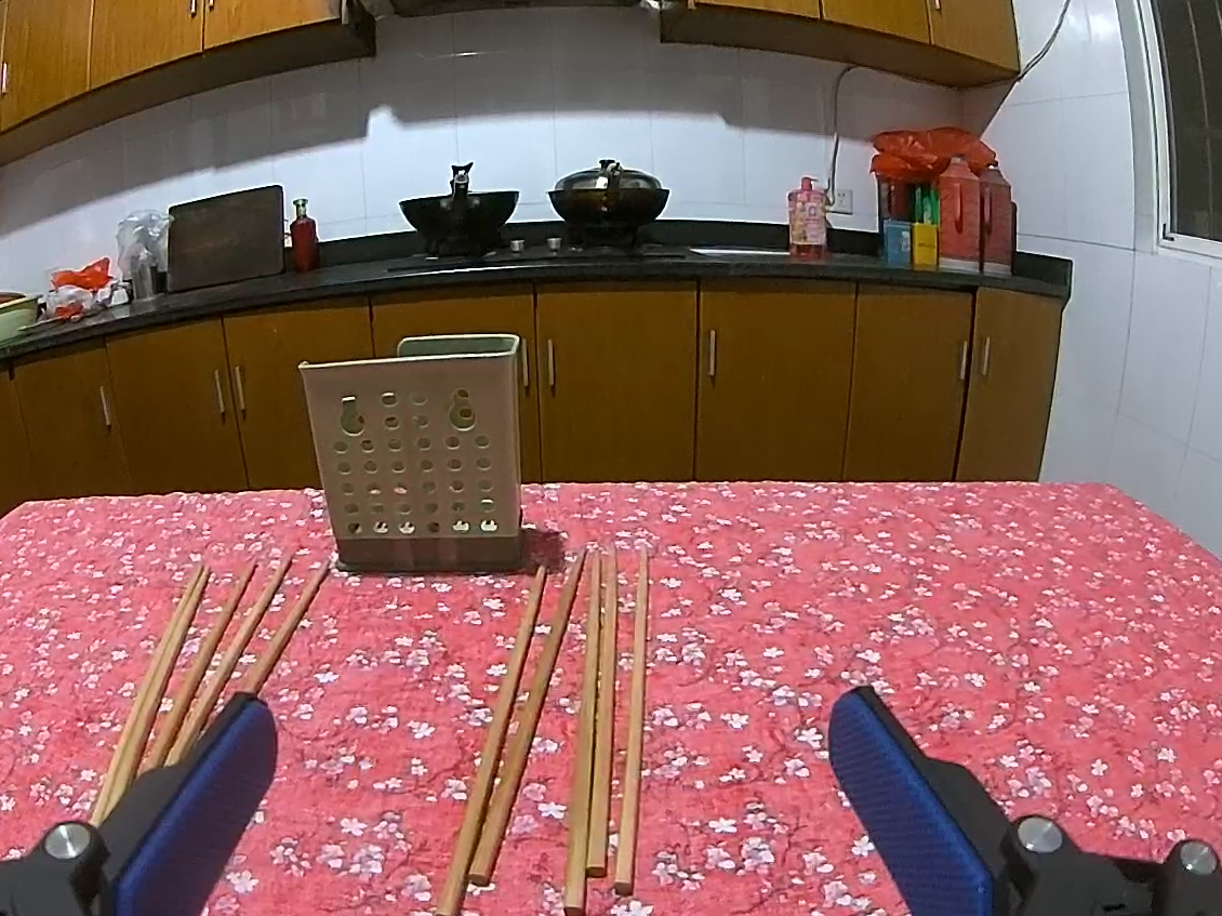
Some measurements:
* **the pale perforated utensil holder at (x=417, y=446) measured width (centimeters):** 12.9
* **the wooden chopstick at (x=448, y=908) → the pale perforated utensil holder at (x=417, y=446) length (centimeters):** 27.1
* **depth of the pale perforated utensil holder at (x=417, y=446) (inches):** 15.7
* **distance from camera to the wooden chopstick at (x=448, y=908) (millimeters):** 200
